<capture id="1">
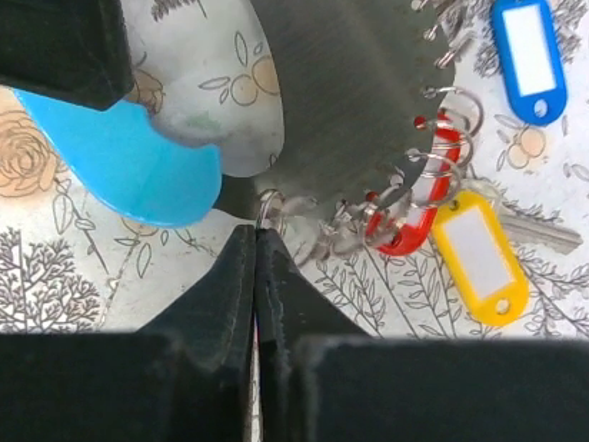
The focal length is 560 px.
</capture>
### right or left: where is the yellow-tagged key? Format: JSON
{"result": "right"}

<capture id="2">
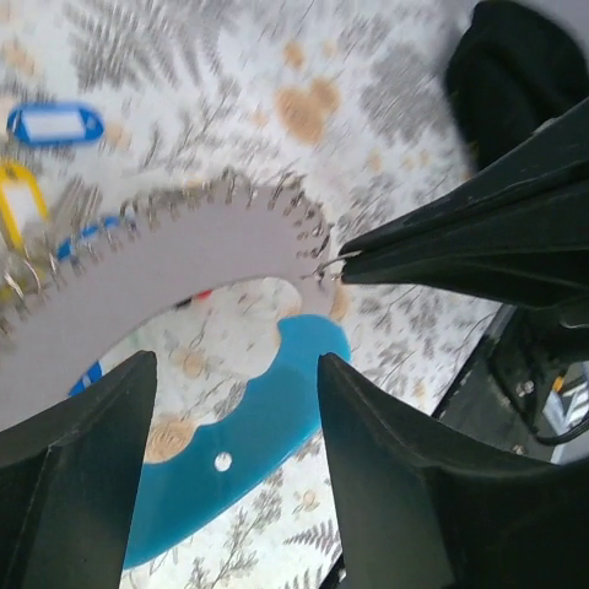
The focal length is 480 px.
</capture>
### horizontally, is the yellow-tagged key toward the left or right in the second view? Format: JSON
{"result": "left"}

